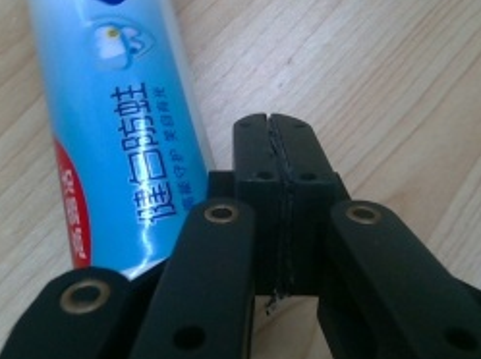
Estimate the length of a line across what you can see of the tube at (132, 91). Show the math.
Actual size ≈ 3.5 cm
Edges: (48, 106), (189, 81)
Apparent size = √((189 − 48)² + (106 − 81)²) = 143 px
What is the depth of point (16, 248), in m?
0.117
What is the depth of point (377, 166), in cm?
12.9
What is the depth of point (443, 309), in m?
0.054
